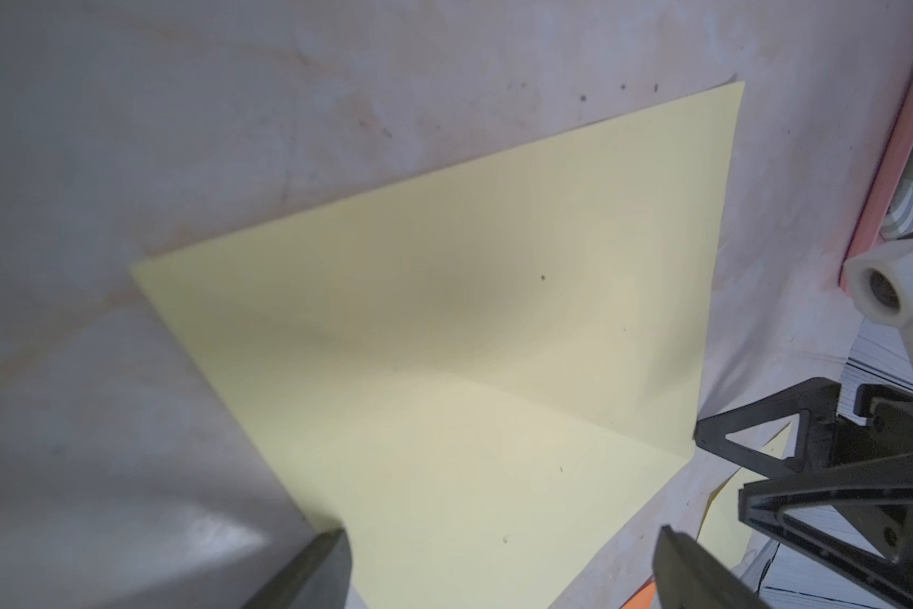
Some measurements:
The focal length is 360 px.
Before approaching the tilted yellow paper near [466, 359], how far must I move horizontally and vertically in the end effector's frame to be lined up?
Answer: left by 7 millimetres, then up by 37 millimetres
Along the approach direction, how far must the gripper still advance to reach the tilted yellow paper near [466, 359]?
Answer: approx. 25 millimetres
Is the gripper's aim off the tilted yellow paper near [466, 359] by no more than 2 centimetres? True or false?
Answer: false
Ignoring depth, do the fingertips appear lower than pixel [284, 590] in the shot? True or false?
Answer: false
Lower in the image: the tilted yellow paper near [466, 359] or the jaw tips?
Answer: the jaw tips
